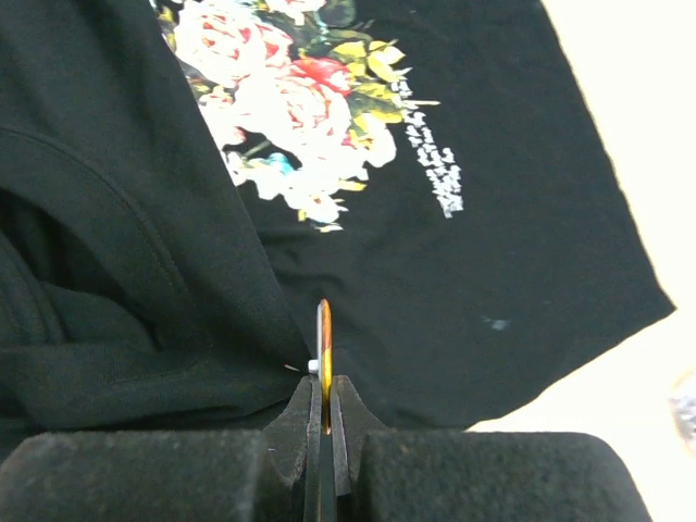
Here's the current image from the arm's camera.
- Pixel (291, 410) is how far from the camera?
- about 10.5cm
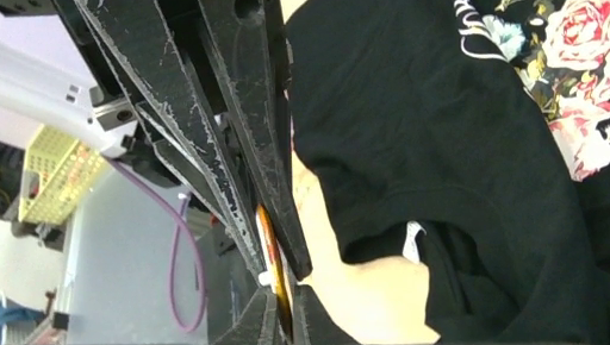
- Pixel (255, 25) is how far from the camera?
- about 14.7cm
